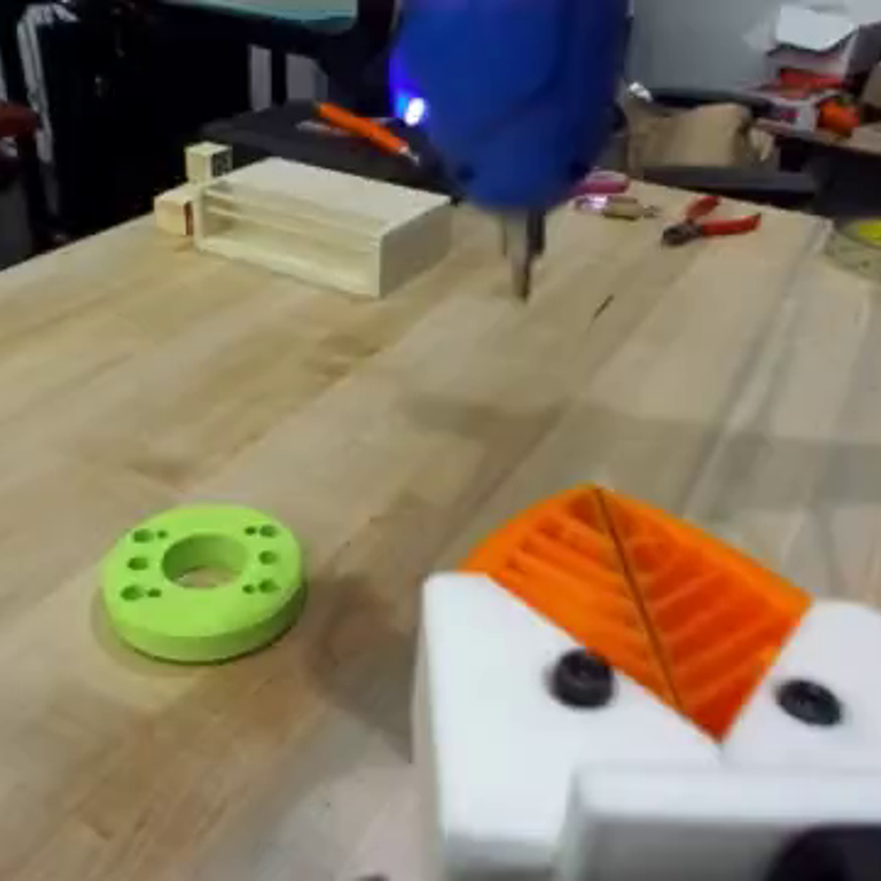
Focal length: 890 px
point-to-point distance the pale wooden box at x=316, y=226–the lime-green disc at x=201, y=581 ... 37.4 cm
viewer distance to the lime-green disc at x=201, y=581 ... 40.7 cm
length of the pale wooden box at x=316, y=226 ... 21.3 cm
